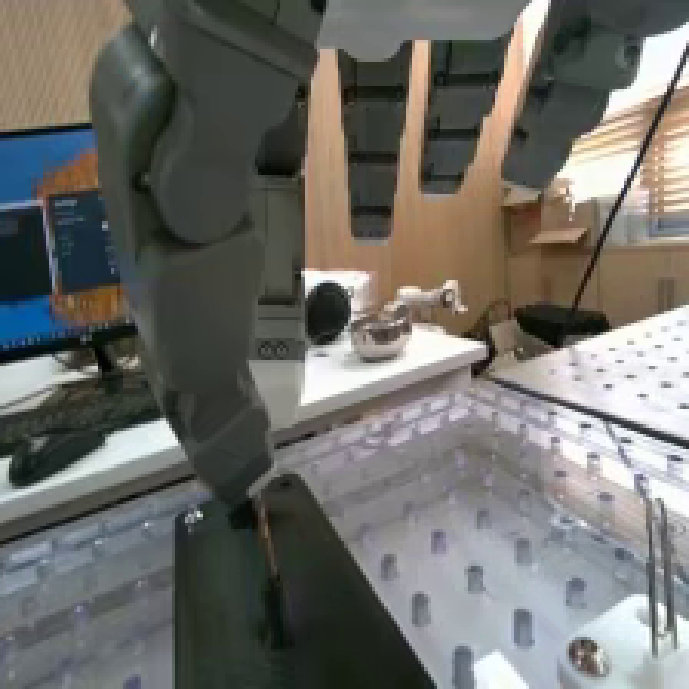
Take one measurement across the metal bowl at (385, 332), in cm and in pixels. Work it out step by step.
Real span ≈ 11.1 cm
Opposite edges: (354, 347), (410, 322)
Span in pixels = sqrt((410 - 354)^2 + (347 - 322)^2) = 61 px
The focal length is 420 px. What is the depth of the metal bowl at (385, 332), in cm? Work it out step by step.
Distance from the camera = focal length * real span / span in pixels = 420 * 11.1 / 61 = 76.4 cm
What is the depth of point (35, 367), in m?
1.18
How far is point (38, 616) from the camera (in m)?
0.18
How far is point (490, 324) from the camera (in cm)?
324.3
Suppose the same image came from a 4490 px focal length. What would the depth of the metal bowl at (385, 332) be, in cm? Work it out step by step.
Distance from the camera = focal length * real span / span in pixels = 4490 * 11.1 / 61 = 817.0 cm
